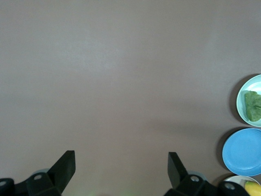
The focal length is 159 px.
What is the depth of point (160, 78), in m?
0.602
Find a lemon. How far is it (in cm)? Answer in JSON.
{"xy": [254, 189], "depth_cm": 61.5}
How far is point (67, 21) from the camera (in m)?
0.589
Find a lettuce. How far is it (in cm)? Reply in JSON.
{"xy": [254, 105], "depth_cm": 57.9}
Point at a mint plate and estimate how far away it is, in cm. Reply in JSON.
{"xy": [240, 113], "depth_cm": 58.8}
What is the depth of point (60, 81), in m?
0.624
